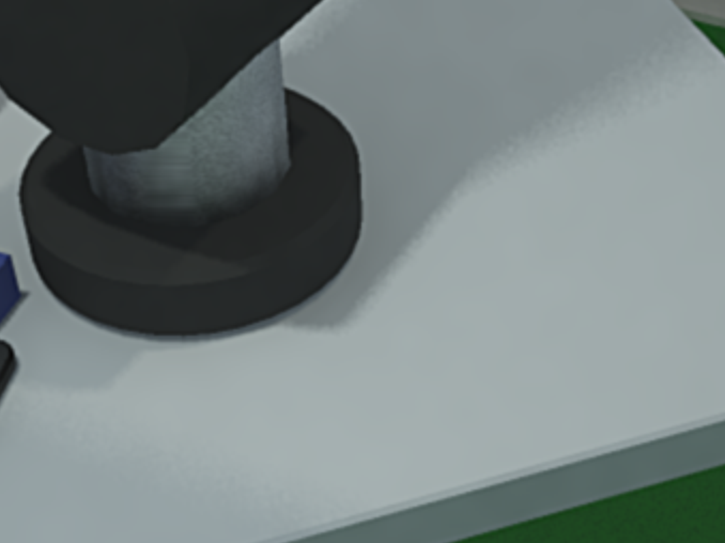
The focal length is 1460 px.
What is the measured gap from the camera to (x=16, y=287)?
1.972ft

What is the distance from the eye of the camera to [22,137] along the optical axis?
0.69 meters

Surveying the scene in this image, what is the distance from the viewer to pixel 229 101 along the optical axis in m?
0.55

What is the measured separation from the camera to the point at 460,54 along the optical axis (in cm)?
73.5

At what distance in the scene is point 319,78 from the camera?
0.72m

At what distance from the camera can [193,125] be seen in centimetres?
55.2

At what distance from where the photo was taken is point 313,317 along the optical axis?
0.59 metres
